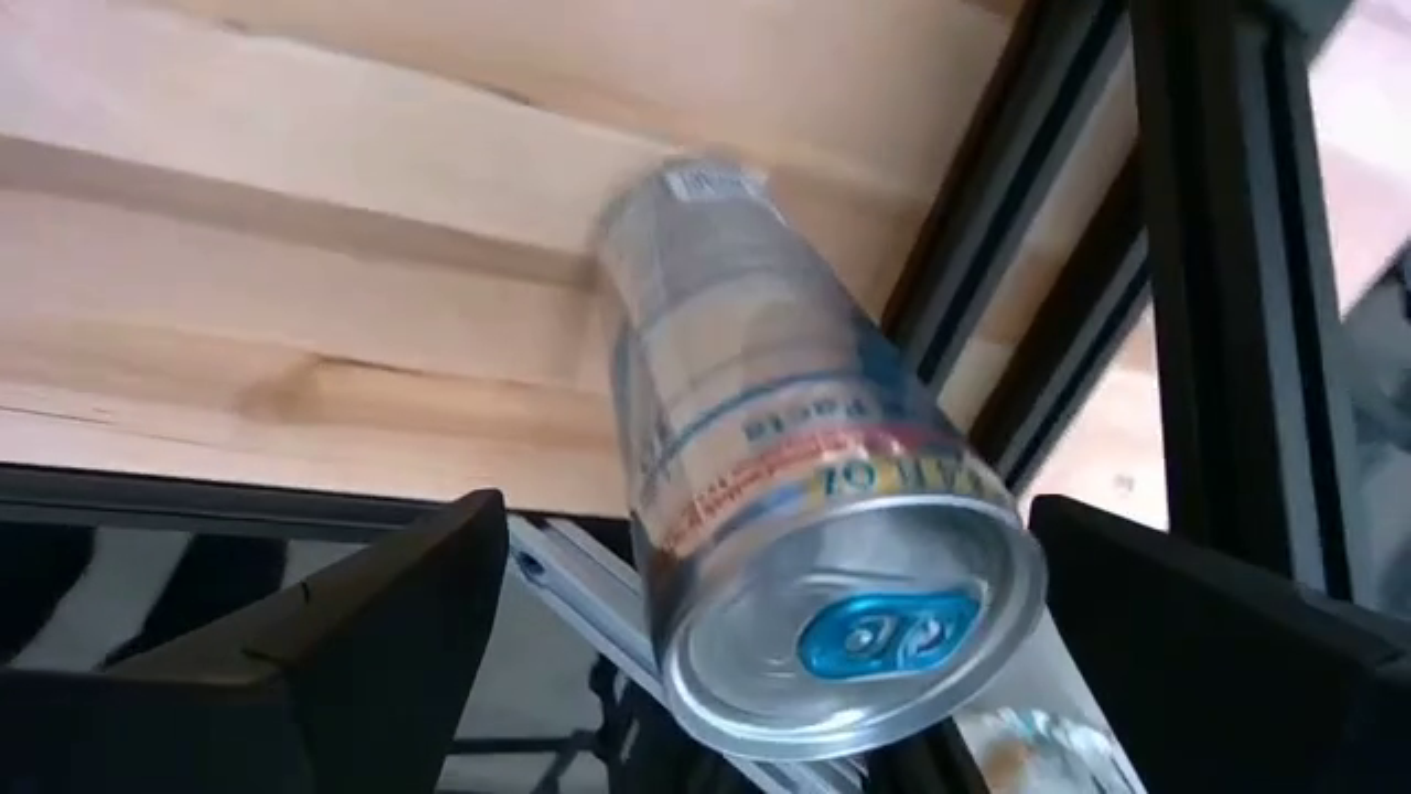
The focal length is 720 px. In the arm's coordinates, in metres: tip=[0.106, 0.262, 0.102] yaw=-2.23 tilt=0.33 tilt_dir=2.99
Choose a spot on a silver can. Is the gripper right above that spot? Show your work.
Silver can: pixel (805, 497)
Where the gripper would land: (789, 518)
Gap right in the picture ~ -0.002 m
Gap up in the picture ~ 0.017 m
Picture right, in the arm's axes = (cos(yaw), sin(yaw)) = (cos(-2.23), sin(-2.23)) = (-0.612, -0.790)
Picture up, in the arm's axes = (-sin(yaw), cos(yaw)) = (0.790, -0.612)
Move = gap right * picture right + gap up * picture up = -0.002 * (-0.612, -0.790) + 0.017 * (0.790, -0.612) = (0.015, -0.009) m
Target = tip + move = (0.106, 0.262) + (0.015, -0.009) = (0.121, 0.253) m
Length of the move = sqrt(0.015**2 + (-0.009)**2) = 0.017 m
Lined up (within 0.02 m)? 0.017 < 0.02, so yes
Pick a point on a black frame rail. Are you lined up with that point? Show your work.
Black frame rail: pixel (1202, 243)
Where the gripper would land: (789, 518)
Gap right in the picture ~ 0.082 m
Gap up in the picture ~ 0.025 m
Picture right, in the arm's axes = (cos(yaw), sin(yaw)) = (cos(-2.23), sin(-2.23)) = (-0.612, -0.790)
Picture up, in the arm's axes = (-sin(yaw), cos(yaw)) = (0.790, -0.612)
Move = gap right * picture right + gap up * picture up = 0.082 * (-0.612, -0.790) + 0.025 * (0.790, -0.612) = (-0.030, -0.080) m
Target = tip + move = (0.106, 0.262) + (-0.030, -0.080) = (0.076, 0.182) m
Length of the move = sqrt((-0.030)**2 + (-0.080)**2) = 0.085 m
Lined up (within 0.02 m)? 0.085 >= 0.02, so no
